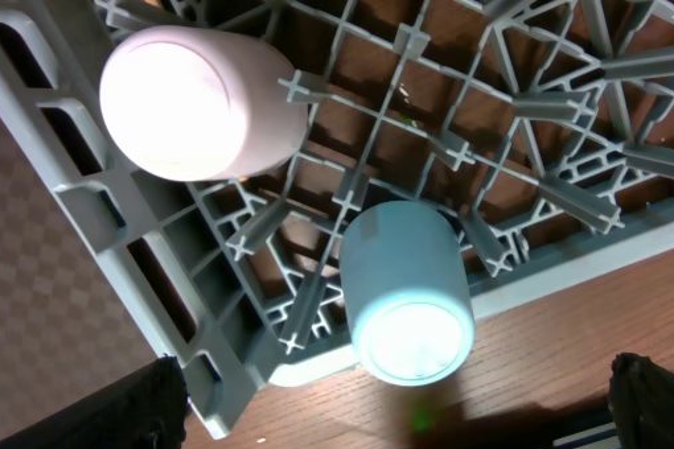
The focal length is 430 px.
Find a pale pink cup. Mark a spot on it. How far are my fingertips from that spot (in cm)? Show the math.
Where the fingertips would meet: pixel (387, 393), depth ≈ 9.5 cm
Pale pink cup: pixel (202, 120), depth ≈ 16.1 cm
Ahead = object depth - fingertip depth = 16.1 - 9.5 = 6.6 cm
Right of the fingertips ≈ -7.0 cm
Down from the fingertips ≈ -7.8 cm
Distance = √(ahead² + right² + down²) = √(6.6² + (-7.0)² + (-7.8)²) = 12.4 cm
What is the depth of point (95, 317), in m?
0.303
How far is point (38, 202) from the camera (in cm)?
27.8
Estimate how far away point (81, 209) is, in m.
0.186
